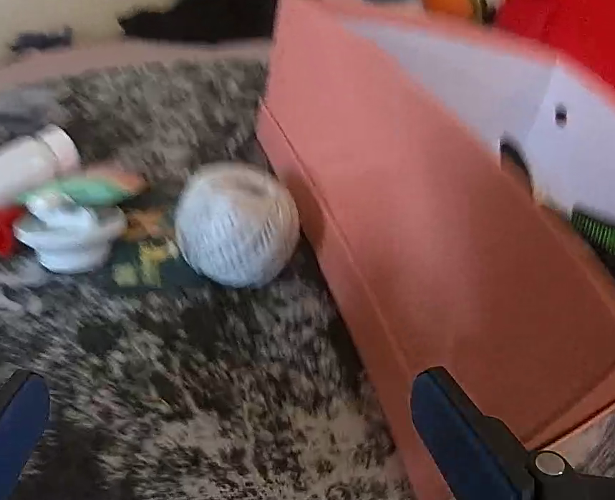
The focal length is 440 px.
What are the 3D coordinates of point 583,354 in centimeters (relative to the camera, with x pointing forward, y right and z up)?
(10.3, 7.8, -2.8)

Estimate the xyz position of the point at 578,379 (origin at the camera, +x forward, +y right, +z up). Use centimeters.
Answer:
(10.4, 7.9, -3.5)

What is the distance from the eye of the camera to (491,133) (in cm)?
44.0

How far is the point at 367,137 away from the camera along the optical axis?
0.648 ft

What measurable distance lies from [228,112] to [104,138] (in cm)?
11.2

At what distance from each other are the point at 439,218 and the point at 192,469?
0.453 ft

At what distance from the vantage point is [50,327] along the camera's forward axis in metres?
0.19

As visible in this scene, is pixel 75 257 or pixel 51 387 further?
pixel 75 257

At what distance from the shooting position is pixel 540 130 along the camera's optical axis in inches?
16.91

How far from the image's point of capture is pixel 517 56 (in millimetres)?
374

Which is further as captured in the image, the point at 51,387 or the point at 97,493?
the point at 51,387

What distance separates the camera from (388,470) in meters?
0.17

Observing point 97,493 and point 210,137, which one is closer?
point 97,493

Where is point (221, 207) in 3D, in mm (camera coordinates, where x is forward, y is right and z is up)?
(210, -42, 21)

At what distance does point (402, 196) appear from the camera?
17.8 cm

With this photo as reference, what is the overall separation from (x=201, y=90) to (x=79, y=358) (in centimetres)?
30.1

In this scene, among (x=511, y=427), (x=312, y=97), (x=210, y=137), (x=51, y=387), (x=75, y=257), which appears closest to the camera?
(x=511, y=427)

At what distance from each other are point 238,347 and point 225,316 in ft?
0.07

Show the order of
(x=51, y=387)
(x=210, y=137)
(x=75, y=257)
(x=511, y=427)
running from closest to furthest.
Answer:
(x=511, y=427)
(x=51, y=387)
(x=75, y=257)
(x=210, y=137)

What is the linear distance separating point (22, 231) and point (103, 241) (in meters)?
0.05

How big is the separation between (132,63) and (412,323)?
16.90 inches

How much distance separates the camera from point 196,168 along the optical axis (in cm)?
30.9

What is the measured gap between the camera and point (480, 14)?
562 millimetres
